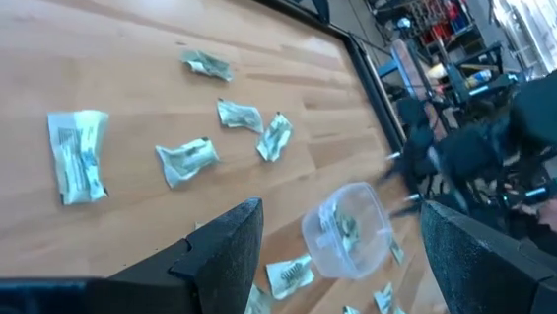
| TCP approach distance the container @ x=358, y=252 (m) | 0.253 |
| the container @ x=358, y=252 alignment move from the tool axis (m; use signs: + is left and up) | (-0.042, -0.196) |
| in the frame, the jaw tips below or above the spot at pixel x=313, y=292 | above |
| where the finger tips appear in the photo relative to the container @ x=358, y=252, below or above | above |
